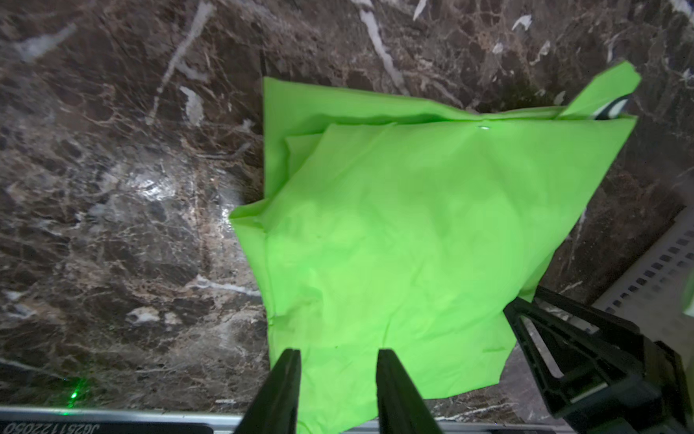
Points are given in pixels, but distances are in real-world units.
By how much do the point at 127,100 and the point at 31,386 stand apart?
17.1 cm

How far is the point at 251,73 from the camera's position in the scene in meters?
0.12

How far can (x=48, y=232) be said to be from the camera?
12.2 centimetres

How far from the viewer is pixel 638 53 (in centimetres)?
19.1

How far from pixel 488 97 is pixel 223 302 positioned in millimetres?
207

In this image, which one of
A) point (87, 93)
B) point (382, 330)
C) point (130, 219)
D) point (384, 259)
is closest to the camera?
point (87, 93)

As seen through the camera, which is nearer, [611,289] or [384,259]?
[384,259]

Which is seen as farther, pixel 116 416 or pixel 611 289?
pixel 611 289

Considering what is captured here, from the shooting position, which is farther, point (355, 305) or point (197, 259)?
point (355, 305)

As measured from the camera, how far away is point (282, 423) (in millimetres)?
68

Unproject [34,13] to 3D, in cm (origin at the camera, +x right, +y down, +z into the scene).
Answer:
(-11.5, -7.0, 9.3)

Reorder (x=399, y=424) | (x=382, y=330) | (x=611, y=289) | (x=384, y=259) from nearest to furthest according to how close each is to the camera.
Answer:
(x=399, y=424), (x=384, y=259), (x=382, y=330), (x=611, y=289)

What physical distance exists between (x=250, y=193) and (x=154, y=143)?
0.158 feet

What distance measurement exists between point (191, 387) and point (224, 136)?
171mm

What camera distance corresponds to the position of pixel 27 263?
124 mm

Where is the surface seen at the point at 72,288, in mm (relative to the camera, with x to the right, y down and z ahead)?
(-145, 35, 135)

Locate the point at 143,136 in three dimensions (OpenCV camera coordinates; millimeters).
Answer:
(-94, -35, 118)

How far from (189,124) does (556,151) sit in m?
0.22

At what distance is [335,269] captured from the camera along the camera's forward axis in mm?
165

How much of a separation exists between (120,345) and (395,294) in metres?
0.17

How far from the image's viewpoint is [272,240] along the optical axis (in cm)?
14.1

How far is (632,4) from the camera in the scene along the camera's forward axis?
173mm

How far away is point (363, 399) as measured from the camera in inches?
9.44
